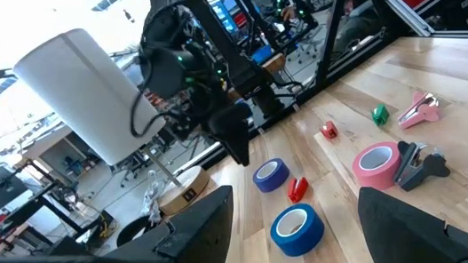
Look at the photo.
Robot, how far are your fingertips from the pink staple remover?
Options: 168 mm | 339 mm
339 mm
